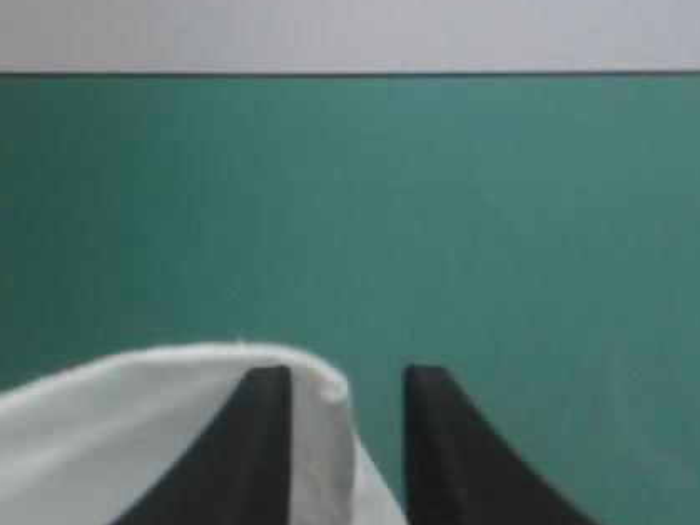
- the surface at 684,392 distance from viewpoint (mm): 295
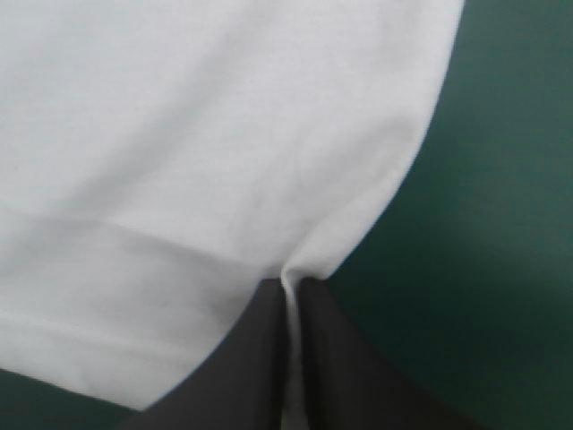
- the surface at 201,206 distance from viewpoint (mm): 122
